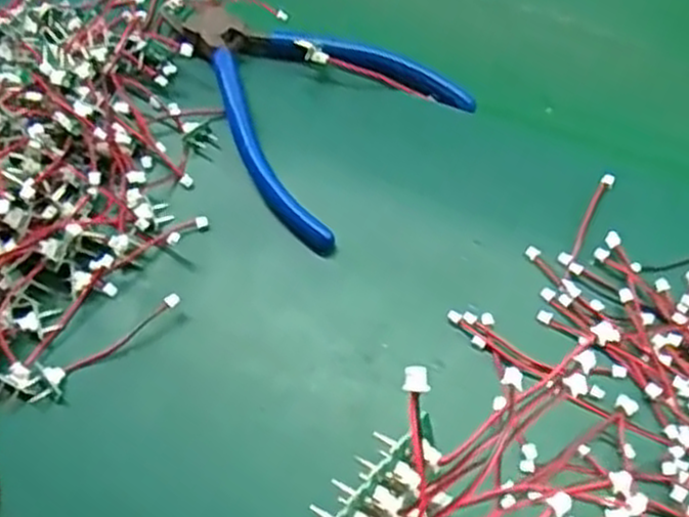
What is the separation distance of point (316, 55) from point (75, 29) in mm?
116

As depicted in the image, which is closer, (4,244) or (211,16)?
(4,244)

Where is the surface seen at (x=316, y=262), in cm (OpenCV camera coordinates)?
(-1.1, 0.2, 33.3)

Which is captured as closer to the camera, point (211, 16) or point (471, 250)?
point (471, 250)

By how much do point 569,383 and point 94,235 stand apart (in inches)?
8.35

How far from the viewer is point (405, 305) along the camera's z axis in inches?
12.59

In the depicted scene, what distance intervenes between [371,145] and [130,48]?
11.9 cm

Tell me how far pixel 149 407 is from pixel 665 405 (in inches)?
7.52

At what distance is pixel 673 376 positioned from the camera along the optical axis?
29.5 centimetres

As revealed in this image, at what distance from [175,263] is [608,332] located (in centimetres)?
17.5

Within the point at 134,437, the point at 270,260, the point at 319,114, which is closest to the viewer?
the point at 134,437

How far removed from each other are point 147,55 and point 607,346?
23.3 cm

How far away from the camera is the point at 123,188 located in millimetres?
343

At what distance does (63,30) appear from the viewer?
1.244ft

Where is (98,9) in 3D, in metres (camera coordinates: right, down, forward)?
(-0.116, -0.117, 0.387)

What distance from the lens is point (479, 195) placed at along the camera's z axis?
1.125 ft

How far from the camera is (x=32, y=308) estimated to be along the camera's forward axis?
0.32 metres

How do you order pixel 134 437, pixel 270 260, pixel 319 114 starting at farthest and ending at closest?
pixel 319 114, pixel 270 260, pixel 134 437

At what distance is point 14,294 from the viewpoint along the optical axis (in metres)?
0.32

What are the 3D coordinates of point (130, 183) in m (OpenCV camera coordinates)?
(-0.090, -0.032, 0.345)

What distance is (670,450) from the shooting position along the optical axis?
284 mm

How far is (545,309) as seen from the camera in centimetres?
31.4
